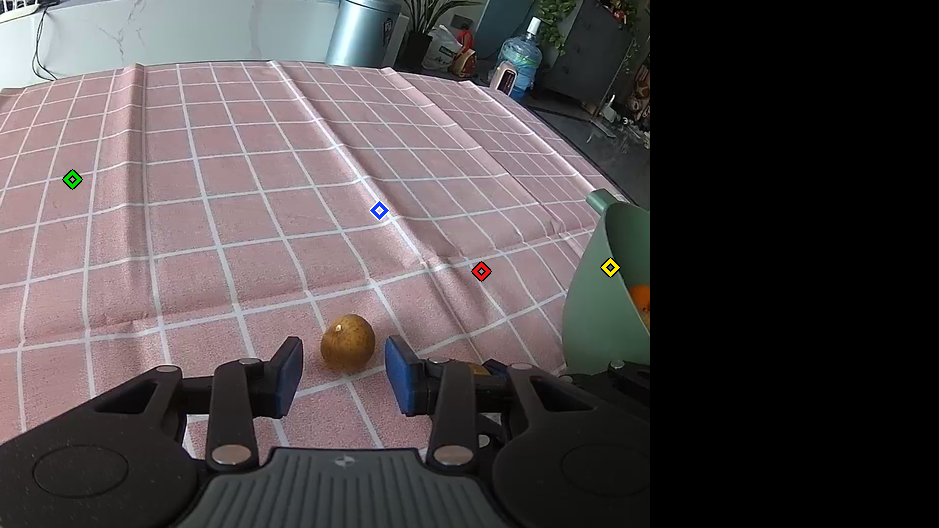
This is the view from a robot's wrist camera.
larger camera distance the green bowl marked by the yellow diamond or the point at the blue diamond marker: The point at the blue diamond marker.
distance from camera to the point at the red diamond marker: 24.2 cm.
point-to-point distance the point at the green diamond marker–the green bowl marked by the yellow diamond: 33.2 cm.
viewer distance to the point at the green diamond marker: 21.8 cm.
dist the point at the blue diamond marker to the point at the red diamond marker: 8.2 cm.
